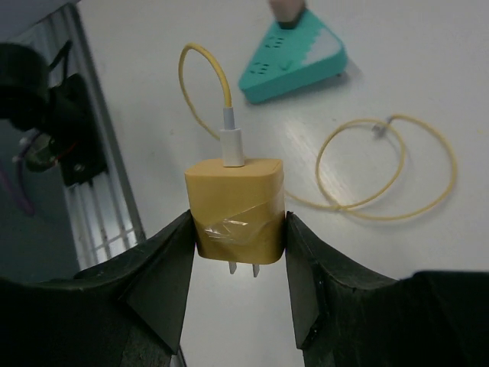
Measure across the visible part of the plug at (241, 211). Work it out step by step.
Physical span: about 4.1 cm
Edges: (190, 211), (284, 211)
Span in the image = 284 - 190 = 94 px
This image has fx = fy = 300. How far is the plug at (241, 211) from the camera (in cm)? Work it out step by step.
Distance from the camera = focal length * physical span / span in the image = 300 * 4.1 / 94 = 13.1 cm
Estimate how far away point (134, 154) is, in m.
0.438
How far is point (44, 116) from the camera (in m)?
0.391
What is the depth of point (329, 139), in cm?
36.3
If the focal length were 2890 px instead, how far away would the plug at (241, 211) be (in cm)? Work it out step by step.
Distance from the camera = focal length * physical span / span in the image = 2890 * 4.1 / 94 = 126.1 cm
